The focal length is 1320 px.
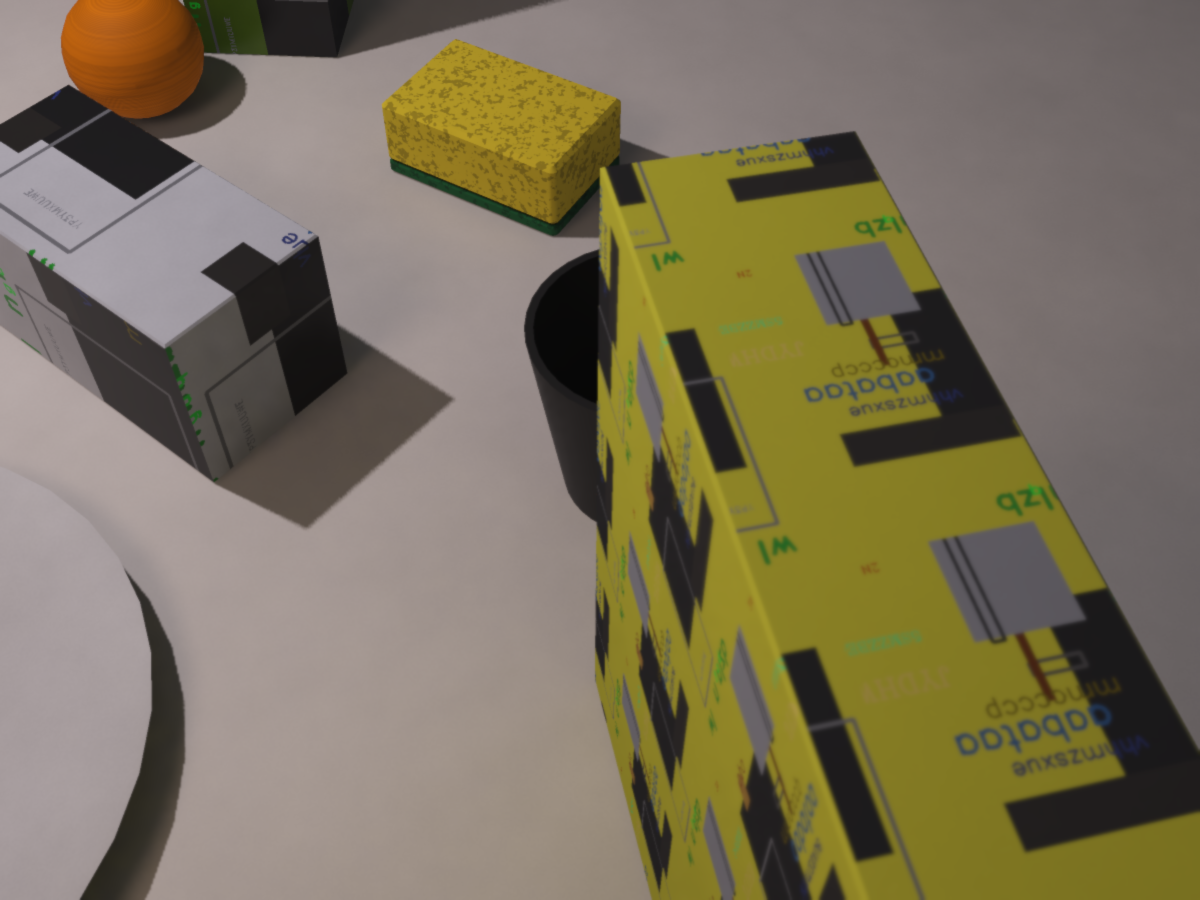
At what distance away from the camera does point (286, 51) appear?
2.125 ft

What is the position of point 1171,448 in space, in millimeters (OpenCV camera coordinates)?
(217, -1, 501)

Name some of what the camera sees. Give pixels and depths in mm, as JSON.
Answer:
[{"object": "box", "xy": [160, 282], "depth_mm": 447}]

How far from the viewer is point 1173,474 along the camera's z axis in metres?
0.493

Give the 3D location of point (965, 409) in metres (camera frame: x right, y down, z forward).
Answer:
(0.063, -0.007, 0.229)

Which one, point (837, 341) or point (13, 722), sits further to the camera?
point (13, 722)

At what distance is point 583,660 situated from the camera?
1.449 ft

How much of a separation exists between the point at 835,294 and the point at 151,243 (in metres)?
0.295

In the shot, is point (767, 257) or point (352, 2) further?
point (352, 2)

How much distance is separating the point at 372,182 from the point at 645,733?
13.16 inches

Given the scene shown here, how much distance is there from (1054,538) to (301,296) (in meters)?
0.324

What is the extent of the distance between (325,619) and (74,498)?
11.0 cm

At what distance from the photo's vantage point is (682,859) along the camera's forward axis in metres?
0.320

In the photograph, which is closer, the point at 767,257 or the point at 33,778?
the point at 767,257

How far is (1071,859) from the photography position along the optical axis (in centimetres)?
17.9

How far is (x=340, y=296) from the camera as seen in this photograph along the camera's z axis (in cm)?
54.7

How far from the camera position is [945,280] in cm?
55.6

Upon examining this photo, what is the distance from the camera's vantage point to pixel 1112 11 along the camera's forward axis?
0.680 metres
